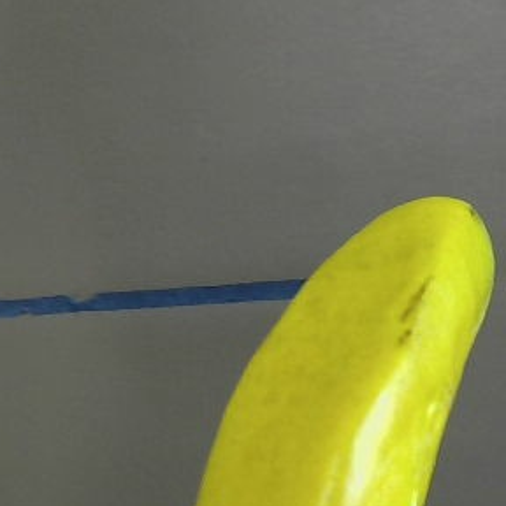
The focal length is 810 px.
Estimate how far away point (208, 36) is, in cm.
45.4
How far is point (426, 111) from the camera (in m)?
0.424
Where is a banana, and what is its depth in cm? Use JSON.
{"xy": [324, 454], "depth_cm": 13.5}
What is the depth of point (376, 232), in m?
0.179
